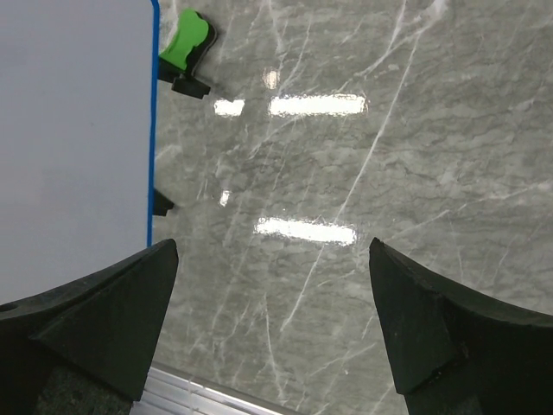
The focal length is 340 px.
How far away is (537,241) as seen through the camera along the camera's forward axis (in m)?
0.277

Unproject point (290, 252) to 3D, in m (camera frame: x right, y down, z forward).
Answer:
(0.008, 0.050, 0.369)

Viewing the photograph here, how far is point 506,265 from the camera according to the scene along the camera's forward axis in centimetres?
28.9

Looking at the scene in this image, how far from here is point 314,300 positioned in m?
0.368

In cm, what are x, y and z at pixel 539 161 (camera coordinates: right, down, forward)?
(20.3, -3.5, 26.6)

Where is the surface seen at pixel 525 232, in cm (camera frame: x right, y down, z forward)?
(20.2, 2.2, 27.9)

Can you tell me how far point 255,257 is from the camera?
388 mm

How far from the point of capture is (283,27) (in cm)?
32.4

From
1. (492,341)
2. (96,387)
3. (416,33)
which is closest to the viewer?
(492,341)

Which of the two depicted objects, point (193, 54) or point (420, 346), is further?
point (193, 54)

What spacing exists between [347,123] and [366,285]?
6.36 inches

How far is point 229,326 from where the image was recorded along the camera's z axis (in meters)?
0.423

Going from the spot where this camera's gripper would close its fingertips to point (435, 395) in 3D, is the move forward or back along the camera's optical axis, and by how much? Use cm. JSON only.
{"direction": "back", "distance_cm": 6.5}

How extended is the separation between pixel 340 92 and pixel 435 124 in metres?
0.088

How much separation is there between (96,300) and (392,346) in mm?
93

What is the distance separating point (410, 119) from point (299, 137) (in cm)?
10.5

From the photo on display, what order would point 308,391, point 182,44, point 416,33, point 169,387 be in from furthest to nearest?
point 169,387
point 308,391
point 182,44
point 416,33

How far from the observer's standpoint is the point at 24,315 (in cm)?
6.8

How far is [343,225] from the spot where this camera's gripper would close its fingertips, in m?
0.201

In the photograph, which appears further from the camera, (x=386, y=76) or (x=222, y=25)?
(x=222, y=25)

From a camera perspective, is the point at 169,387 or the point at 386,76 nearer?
the point at 386,76

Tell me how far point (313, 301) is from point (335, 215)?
0.100 meters

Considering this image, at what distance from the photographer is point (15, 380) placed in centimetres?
6.3

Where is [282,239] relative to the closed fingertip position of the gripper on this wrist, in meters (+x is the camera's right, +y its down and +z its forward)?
(0.004, 0.019, 0.221)

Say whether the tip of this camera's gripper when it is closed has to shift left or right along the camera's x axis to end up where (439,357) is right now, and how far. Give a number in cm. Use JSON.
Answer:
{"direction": "right", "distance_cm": 4.3}

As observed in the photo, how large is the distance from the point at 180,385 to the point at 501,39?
543 mm

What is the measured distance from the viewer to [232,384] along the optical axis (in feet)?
1.448
